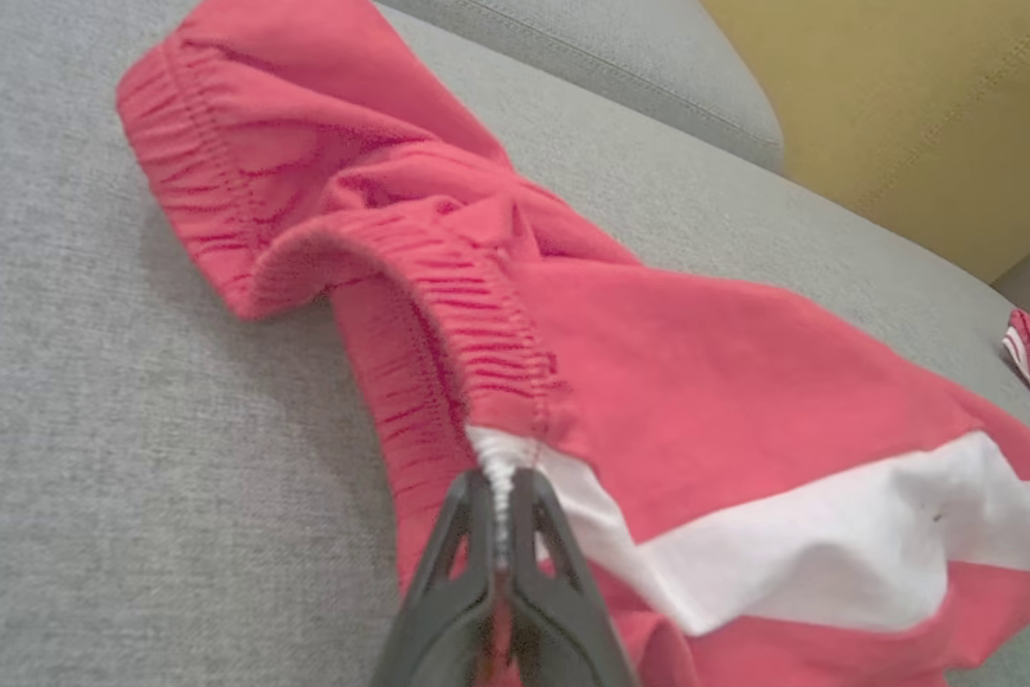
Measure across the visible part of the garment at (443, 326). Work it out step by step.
Real size ≈ 22.6 cm
Opposite edges: (123, 119), (966, 666)
Size in pixels = √((966 - 123)² + (666 - 119)²) = 1005 px
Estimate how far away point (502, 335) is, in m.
0.11
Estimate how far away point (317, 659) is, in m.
0.12
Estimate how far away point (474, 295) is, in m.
0.11
